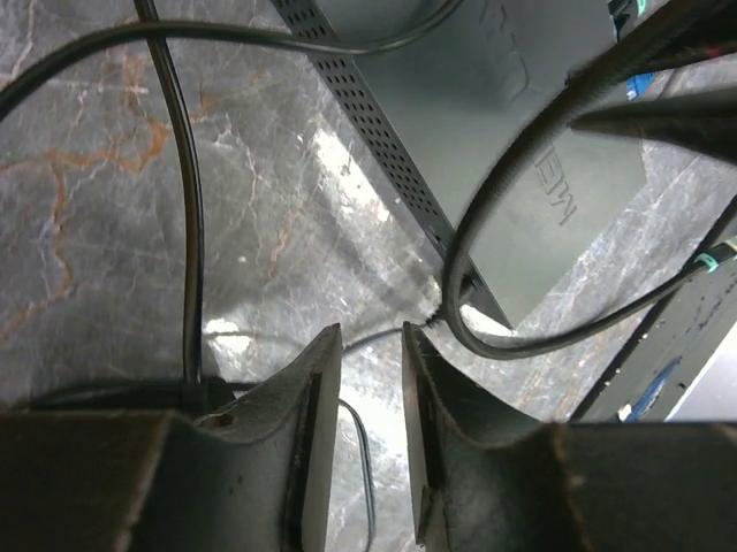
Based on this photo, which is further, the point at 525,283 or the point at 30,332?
the point at 525,283

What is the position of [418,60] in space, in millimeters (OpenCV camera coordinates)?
(13, -65, 134)

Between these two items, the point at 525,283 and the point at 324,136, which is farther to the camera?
the point at 525,283

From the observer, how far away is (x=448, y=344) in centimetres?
22.1

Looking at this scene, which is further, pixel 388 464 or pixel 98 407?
pixel 388 464

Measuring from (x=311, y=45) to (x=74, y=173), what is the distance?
73mm

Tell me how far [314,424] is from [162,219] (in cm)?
8.7

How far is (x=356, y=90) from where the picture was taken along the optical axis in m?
0.134

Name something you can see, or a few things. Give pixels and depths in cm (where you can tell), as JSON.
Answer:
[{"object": "thick black cable", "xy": [503, 351]}, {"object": "switch", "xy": [484, 128], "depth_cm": 15.5}]

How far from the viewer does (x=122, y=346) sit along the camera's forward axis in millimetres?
143

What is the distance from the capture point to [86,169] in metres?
0.122

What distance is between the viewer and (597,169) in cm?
19.3

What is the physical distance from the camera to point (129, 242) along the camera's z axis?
0.439 ft

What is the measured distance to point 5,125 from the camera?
11.1 centimetres

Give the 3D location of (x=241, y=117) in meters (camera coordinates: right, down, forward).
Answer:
(-0.041, -0.049, 0.138)

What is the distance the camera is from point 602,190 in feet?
0.653

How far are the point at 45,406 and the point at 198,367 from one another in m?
0.045

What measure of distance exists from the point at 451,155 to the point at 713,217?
26.8 centimetres
